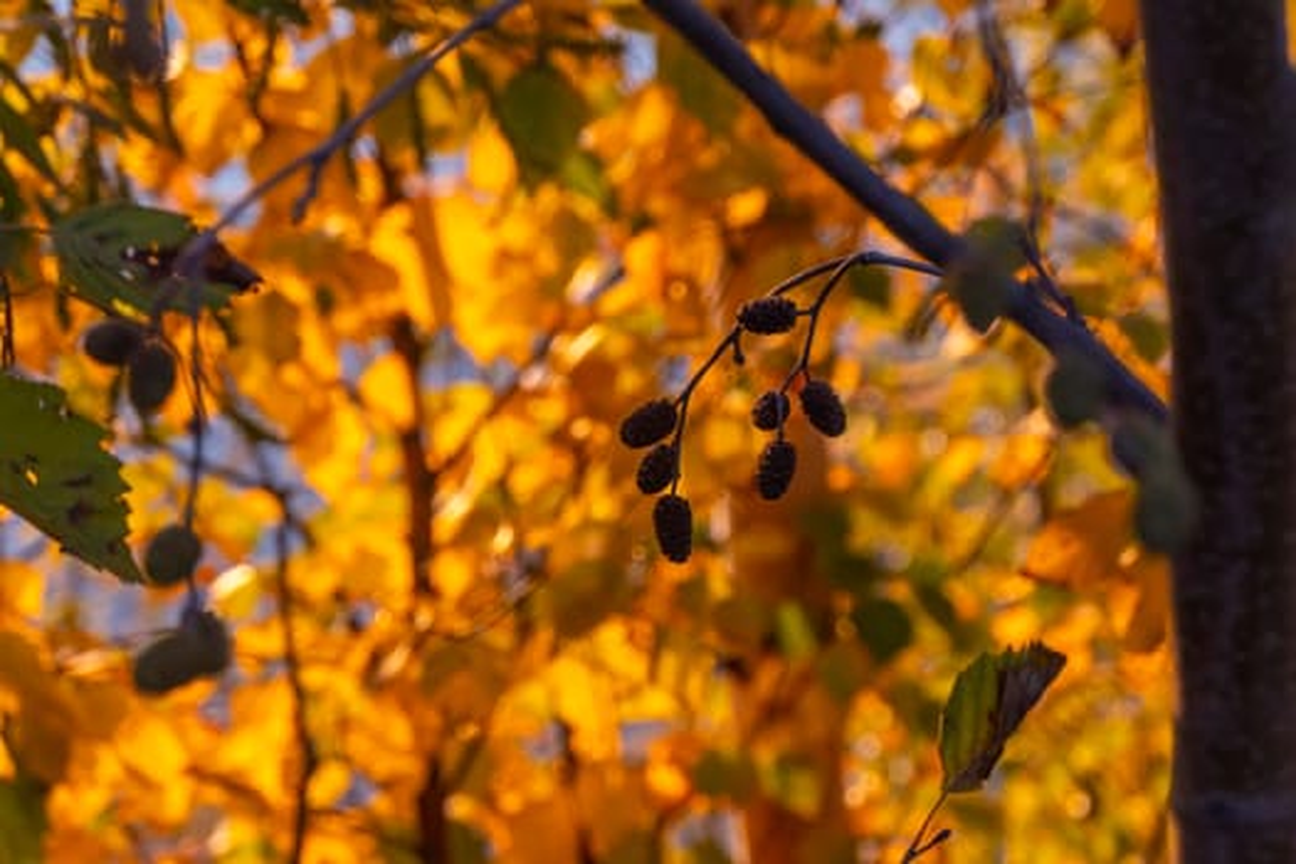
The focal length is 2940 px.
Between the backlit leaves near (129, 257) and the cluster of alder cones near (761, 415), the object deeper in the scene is the backlit leaves.
